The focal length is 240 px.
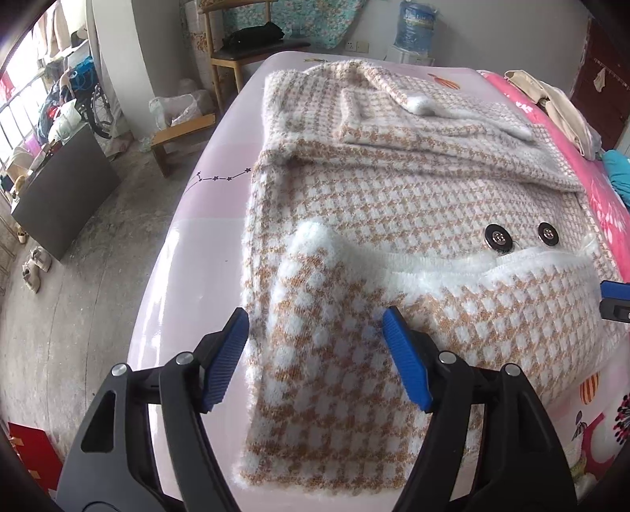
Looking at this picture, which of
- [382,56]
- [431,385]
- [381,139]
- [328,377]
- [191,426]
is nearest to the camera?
[191,426]

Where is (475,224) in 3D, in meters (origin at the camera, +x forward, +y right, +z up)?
(0.162, 0.128, 0.021)

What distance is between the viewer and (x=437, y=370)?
0.227ft

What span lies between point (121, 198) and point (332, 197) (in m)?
1.171

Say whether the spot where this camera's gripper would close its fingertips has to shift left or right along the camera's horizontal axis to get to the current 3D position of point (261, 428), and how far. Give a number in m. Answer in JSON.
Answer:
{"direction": "left", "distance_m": 0.020}

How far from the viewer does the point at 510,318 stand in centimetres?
9.4

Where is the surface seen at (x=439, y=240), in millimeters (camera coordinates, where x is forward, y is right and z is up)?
(157, 88, 7)

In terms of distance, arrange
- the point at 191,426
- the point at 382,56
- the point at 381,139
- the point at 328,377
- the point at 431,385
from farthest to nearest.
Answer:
the point at 382,56
the point at 381,139
the point at 328,377
the point at 431,385
the point at 191,426

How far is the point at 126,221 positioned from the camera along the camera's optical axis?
0.776 metres

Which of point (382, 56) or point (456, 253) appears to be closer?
point (456, 253)

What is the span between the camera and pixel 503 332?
92mm

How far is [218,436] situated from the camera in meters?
0.108

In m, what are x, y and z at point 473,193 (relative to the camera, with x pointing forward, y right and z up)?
(0.176, 0.140, 0.051)

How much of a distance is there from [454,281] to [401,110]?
0.626 feet

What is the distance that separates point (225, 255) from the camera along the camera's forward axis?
0.537 feet

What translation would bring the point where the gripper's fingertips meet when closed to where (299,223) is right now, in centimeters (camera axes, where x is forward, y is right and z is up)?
(3.0, -1.1, 5.3)

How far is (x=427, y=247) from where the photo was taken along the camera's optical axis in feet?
0.506

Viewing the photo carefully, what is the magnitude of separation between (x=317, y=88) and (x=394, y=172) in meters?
0.150

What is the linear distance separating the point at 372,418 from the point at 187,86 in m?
1.632

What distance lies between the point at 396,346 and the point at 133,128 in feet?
5.419

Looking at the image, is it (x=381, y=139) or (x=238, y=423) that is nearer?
(x=238, y=423)

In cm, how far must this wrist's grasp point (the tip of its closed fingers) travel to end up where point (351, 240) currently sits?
5.5

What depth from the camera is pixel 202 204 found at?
0.184m

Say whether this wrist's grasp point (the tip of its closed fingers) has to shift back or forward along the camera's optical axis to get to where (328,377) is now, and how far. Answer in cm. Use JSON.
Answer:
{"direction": "back", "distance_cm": 4.0}

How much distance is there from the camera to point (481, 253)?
14.2cm

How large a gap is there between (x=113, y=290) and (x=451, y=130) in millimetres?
999

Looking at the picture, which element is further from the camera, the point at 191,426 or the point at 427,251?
the point at 427,251
